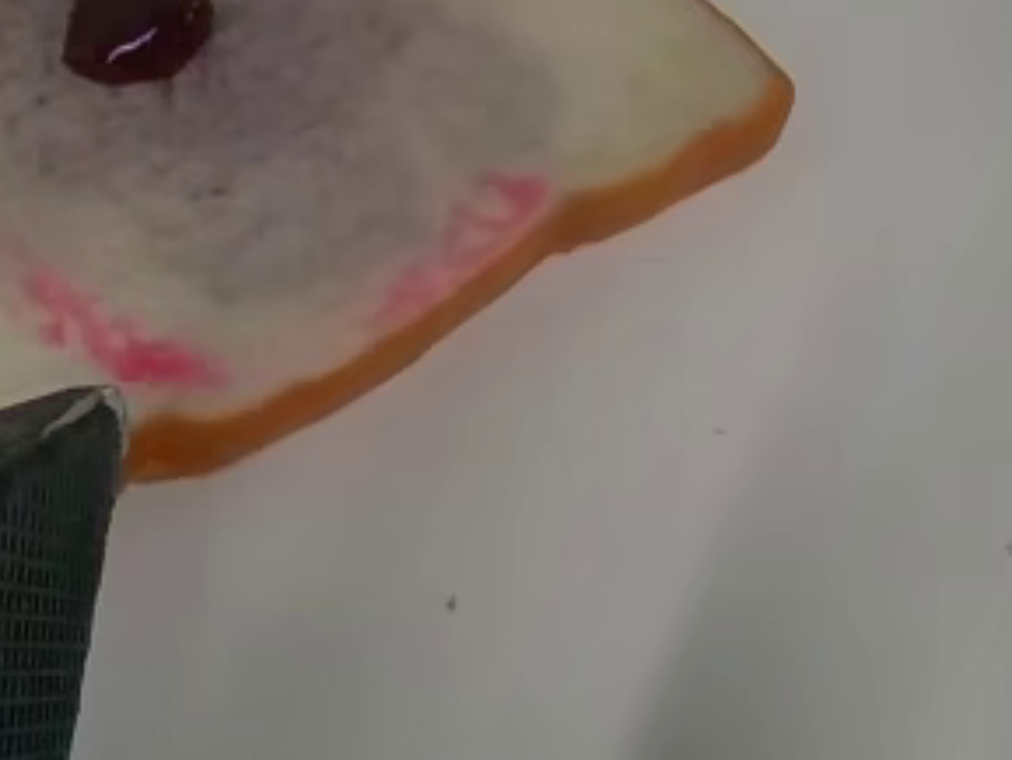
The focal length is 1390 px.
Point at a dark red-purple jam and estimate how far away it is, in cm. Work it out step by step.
Pixel: (141, 26)
Edge pixels: (73, 5), (193, 54)
Size in the image = √((193 - 73)² + (54 - 5)²) = 130 px
Physical size ≈ 1.7 cm
Distance = focal length · physical size / size in the image = 1390 · 1.7 / 130 = 18.2 cm
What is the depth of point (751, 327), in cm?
17.8
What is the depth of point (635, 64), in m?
0.186
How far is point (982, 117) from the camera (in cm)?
20.4
